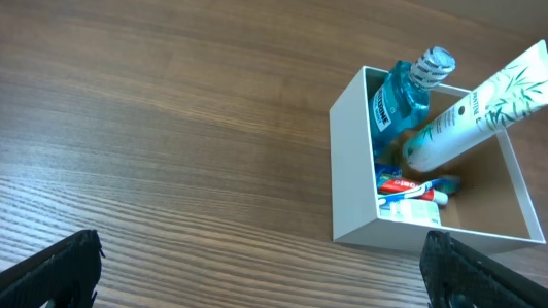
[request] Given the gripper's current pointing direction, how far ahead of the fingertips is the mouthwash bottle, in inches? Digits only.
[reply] 10
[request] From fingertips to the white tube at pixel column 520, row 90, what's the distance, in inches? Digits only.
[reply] 12
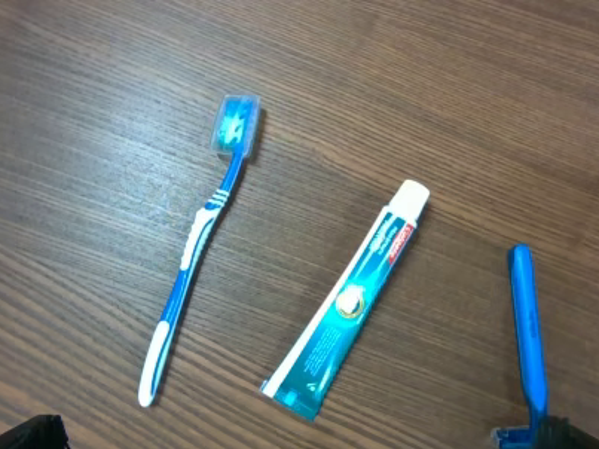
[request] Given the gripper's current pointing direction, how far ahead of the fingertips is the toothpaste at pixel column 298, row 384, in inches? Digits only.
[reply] 6
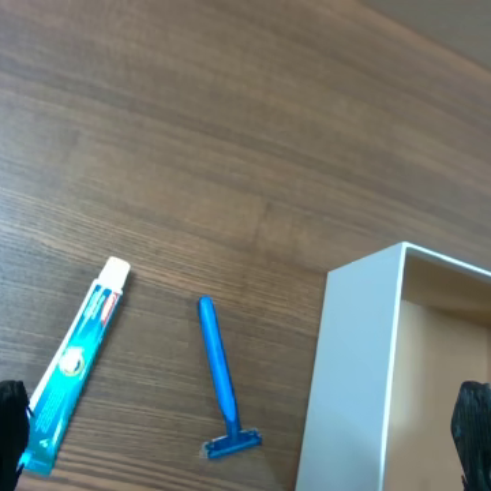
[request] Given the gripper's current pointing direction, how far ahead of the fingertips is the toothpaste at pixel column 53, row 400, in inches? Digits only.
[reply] 5
